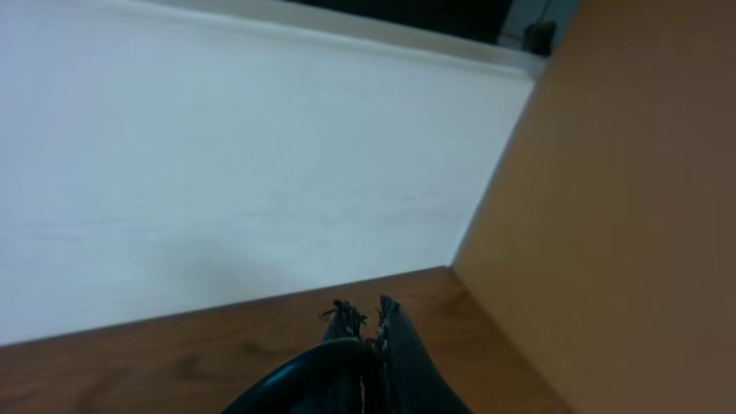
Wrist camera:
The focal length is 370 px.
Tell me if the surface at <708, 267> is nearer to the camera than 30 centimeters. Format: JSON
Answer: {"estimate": false}
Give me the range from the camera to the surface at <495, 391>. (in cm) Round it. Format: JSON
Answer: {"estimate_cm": 50}
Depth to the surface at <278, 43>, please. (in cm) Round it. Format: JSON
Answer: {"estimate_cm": 35}
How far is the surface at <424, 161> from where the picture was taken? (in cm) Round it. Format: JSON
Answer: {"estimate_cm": 53}
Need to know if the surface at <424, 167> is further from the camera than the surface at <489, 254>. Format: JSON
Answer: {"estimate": false}
